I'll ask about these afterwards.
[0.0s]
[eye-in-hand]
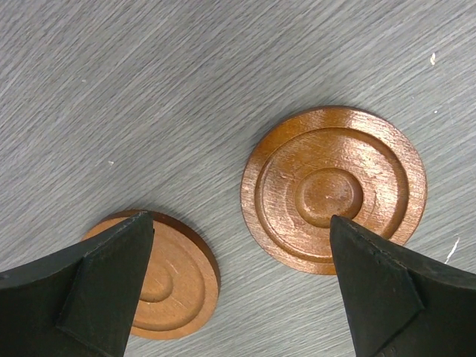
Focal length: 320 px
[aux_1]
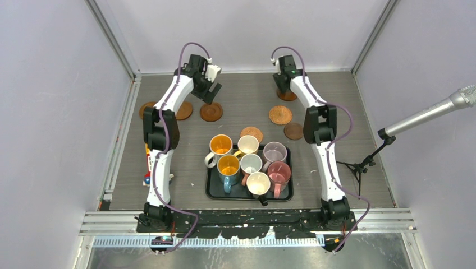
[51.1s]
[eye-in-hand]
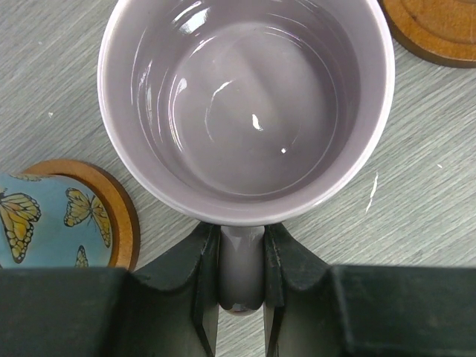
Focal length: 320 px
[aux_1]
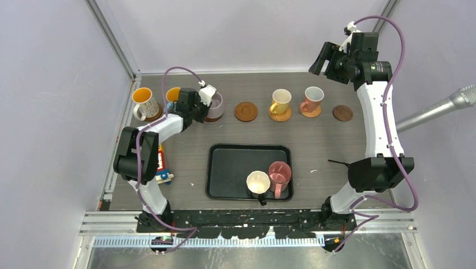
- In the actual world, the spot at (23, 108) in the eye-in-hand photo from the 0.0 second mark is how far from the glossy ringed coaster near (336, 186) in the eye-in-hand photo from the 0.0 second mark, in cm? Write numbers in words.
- twenty-one centimetres
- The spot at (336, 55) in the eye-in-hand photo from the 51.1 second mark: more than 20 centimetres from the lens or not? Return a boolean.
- false
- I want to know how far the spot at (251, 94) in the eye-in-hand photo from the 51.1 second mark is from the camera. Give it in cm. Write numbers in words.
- twelve centimetres
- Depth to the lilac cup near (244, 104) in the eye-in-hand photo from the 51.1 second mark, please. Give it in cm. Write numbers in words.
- twelve centimetres
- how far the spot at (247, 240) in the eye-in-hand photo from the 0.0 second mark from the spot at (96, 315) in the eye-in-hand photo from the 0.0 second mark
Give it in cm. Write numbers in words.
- fourteen centimetres
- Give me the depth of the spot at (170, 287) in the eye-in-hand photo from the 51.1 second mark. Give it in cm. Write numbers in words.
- six centimetres
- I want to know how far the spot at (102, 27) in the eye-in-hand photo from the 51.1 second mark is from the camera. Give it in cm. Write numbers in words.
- twenty-three centimetres
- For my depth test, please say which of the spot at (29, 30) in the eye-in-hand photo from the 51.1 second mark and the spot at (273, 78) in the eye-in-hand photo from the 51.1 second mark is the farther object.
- the spot at (29, 30) in the eye-in-hand photo from the 51.1 second mark
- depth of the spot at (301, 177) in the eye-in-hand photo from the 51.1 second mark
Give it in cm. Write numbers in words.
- twelve centimetres
